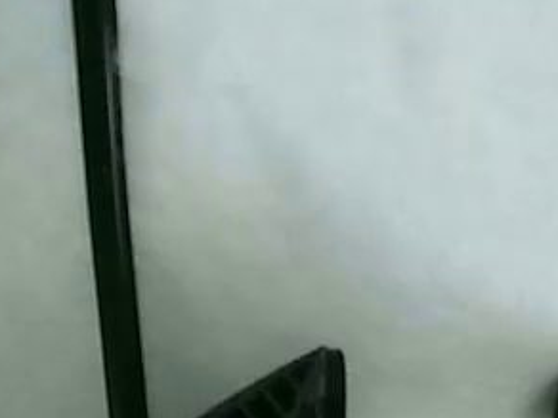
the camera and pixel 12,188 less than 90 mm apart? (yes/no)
No
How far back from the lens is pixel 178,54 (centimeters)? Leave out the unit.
13.4
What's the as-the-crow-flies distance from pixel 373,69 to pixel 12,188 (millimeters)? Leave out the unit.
59
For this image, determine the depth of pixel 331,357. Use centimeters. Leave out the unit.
13.4
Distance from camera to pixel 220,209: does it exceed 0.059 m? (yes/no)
Yes
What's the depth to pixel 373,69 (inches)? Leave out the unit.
5.1
